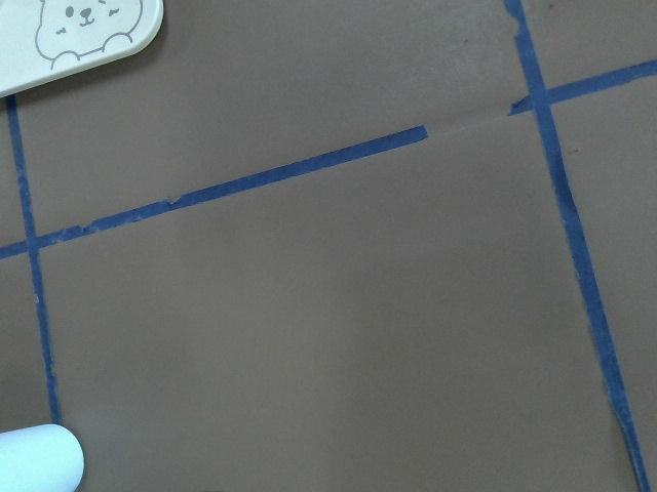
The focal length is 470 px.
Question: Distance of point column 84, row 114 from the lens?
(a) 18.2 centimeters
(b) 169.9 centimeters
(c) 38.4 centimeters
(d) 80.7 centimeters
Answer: c

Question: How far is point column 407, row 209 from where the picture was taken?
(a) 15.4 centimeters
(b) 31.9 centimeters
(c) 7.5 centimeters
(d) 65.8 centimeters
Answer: b

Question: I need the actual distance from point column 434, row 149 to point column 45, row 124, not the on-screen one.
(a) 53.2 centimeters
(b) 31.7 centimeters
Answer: b

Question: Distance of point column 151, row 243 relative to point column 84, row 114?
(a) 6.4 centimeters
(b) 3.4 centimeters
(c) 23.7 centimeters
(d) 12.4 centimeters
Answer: d

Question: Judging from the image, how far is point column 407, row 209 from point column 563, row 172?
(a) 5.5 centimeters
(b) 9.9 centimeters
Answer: b

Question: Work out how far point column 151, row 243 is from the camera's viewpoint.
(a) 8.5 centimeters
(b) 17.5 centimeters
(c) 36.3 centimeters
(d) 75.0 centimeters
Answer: c

